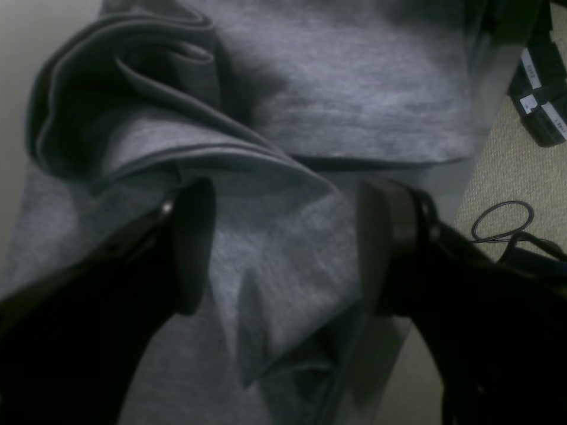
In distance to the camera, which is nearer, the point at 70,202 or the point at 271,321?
the point at 271,321

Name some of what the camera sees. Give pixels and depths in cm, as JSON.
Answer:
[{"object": "T-shirt", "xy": [323, 89], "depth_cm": 13.9}]

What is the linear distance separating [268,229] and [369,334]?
7.0 centimetres

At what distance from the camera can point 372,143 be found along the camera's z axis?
5.48 inches

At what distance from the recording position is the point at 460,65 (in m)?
0.143

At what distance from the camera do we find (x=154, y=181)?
149 mm

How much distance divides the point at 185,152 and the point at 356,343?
114 mm

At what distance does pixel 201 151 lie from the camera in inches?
4.76

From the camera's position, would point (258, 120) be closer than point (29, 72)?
Yes

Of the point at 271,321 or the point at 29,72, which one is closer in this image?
the point at 271,321

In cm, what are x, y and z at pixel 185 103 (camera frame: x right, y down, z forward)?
(-4.0, -4.5, 13.3)

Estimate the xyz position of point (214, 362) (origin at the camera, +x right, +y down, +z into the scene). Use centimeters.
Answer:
(-3.6, 7.8, 16.7)

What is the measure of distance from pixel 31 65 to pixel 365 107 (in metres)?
0.201

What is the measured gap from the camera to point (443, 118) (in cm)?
14.2

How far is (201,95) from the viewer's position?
14.2 centimetres

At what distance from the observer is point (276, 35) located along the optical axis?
146 millimetres

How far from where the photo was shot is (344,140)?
13.8 cm

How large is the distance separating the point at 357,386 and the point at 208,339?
0.078m
